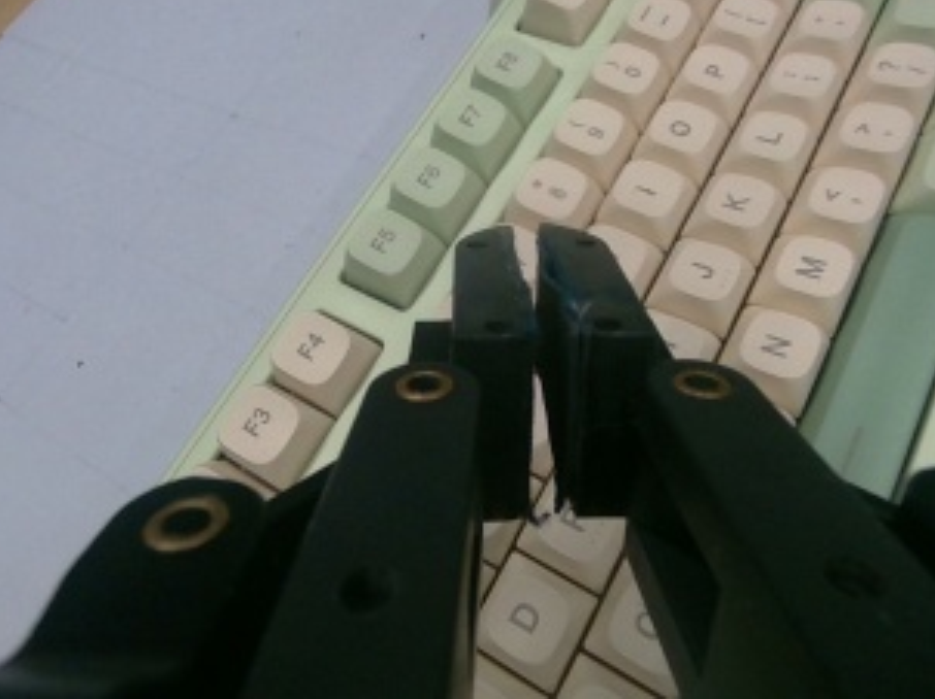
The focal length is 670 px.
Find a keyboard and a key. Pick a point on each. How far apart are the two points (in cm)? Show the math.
Keyboard: at (797, 119), depth ≈ 14.9 cm
Key: at (323, 354), depth ≈ 14.1 cm
Gap across the image ≈ 11.6 cm
Depth gap = 14.9 - 14.1 = 0.8 cm
Total distance = √(gap across the image² + depth gap²) = √(11.6² + 0.8²) = 11.6 cm
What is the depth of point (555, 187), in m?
0.150
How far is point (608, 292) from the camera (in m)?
0.088
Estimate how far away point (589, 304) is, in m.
0.084
